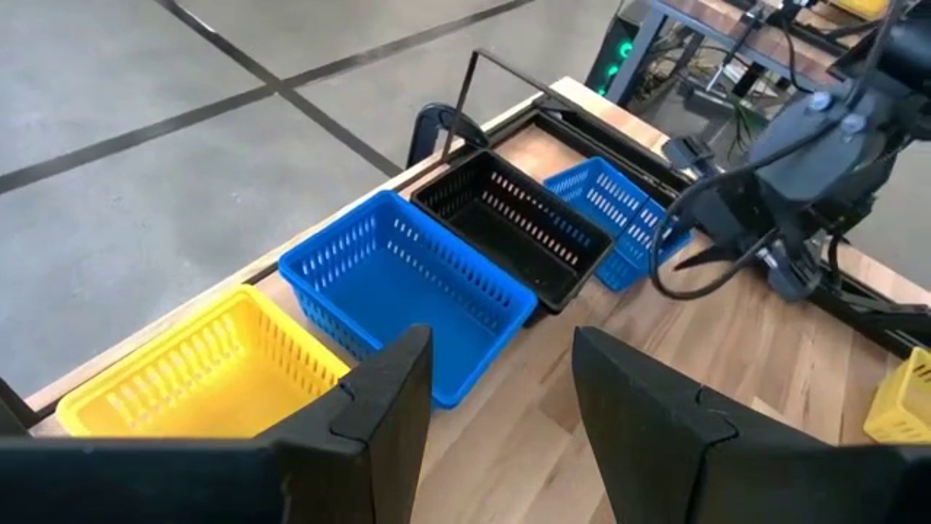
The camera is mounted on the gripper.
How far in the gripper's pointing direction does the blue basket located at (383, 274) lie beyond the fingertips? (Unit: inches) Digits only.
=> 11.2
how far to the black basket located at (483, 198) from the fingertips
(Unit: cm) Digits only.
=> 42.2
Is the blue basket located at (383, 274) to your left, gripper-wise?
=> Yes.
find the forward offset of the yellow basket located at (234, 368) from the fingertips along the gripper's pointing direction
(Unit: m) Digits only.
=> 0.188
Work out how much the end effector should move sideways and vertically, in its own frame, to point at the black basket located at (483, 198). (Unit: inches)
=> 0.2 to the right, 2.0 down
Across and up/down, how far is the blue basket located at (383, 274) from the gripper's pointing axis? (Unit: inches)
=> 3.4 to the left, 3.6 down
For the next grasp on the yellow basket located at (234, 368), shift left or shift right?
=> left
